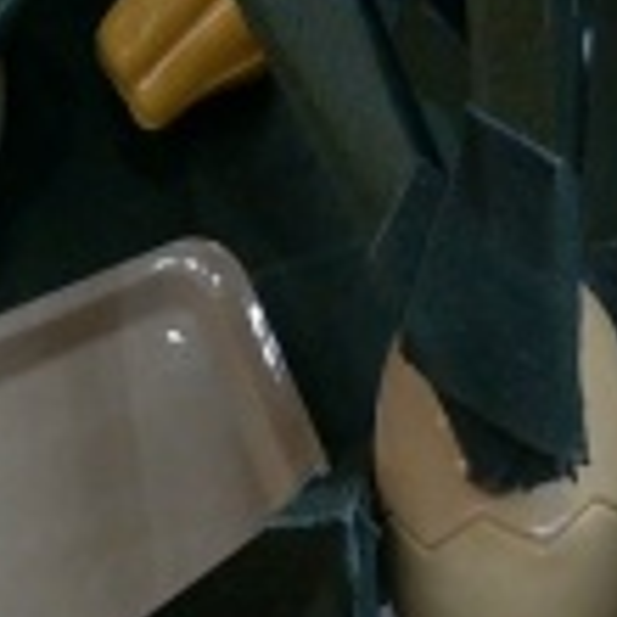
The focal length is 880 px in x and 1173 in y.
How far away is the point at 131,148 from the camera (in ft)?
1.046

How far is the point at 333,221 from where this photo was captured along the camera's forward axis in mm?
313

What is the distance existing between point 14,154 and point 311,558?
9.44 inches

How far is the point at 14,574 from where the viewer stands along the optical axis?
27.2 cm

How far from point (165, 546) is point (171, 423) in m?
0.030

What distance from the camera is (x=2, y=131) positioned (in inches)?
11.94

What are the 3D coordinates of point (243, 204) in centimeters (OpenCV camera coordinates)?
(-2.1, -2.6, 31.4)

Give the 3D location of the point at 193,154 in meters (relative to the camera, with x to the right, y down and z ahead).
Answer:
(-0.038, -0.040, 0.319)

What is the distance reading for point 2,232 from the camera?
30.7cm

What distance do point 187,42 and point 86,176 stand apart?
0.052 meters

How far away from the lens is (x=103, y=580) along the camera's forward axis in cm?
27.2

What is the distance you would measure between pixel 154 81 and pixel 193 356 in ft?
0.217

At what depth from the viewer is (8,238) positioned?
0.306 m

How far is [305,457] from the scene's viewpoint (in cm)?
27.5

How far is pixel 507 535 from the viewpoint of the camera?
10.7 cm

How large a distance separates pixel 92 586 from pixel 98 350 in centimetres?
5.6

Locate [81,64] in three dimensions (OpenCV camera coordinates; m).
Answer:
(-0.077, -0.063, 0.329)
